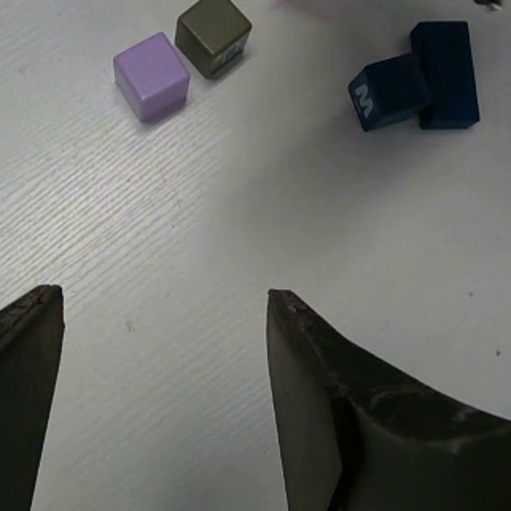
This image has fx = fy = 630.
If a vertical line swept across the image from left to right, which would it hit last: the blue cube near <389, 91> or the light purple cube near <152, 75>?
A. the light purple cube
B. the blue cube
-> B. the blue cube
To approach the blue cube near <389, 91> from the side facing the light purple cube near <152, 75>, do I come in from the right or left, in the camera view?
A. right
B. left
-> B. left
